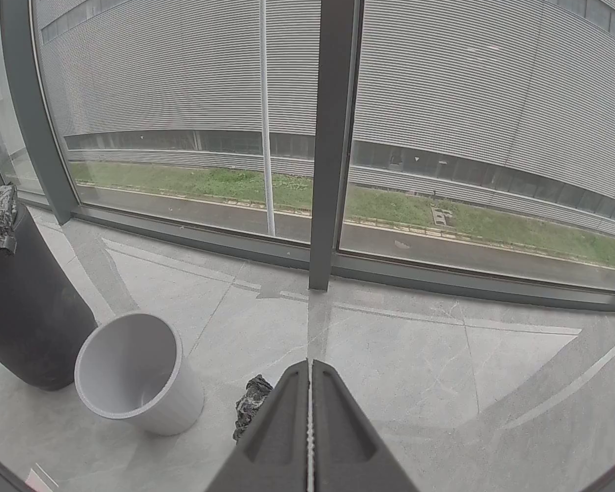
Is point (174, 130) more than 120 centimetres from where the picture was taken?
no
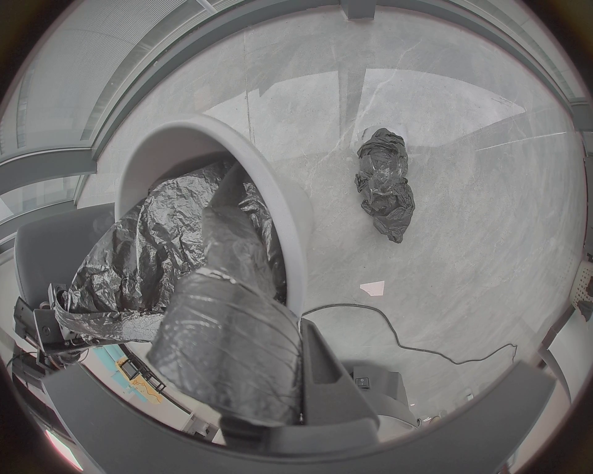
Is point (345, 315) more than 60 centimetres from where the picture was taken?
no
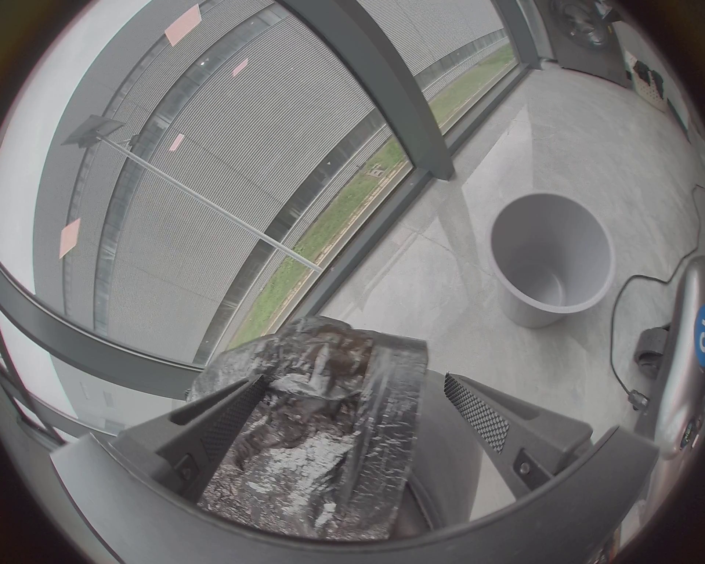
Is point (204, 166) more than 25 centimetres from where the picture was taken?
yes
